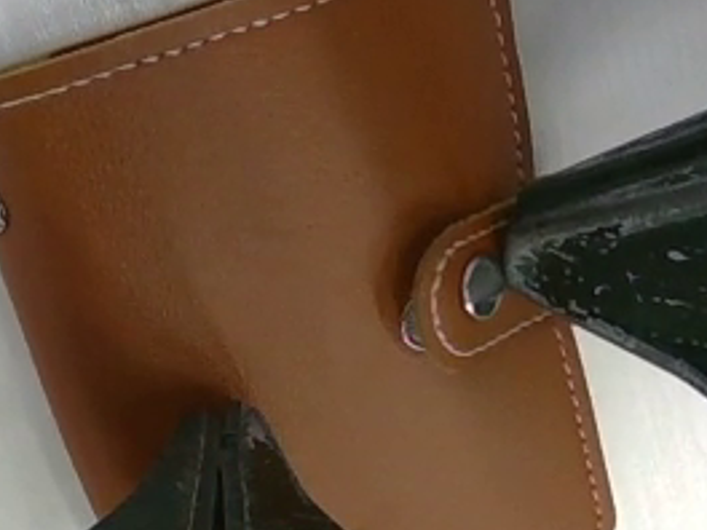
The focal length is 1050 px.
The scene depth at the surface at column 354, row 437 is 6.3 in.
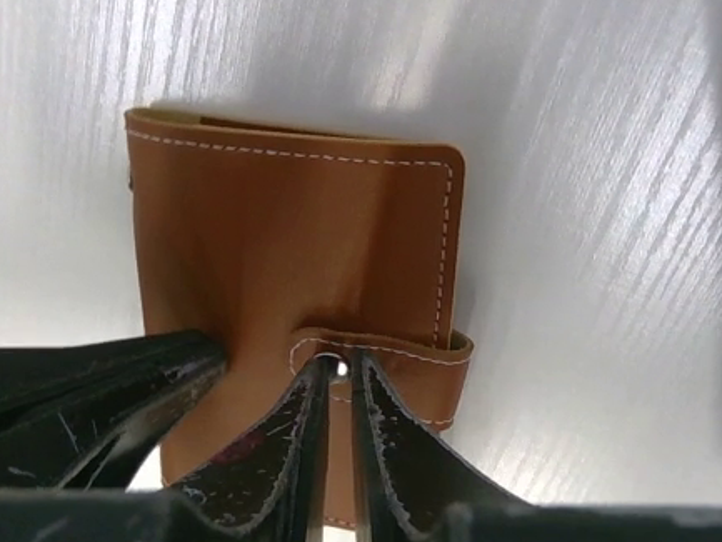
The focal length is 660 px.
The scene depth at the surface at column 479, row 27 is 5.1 in.
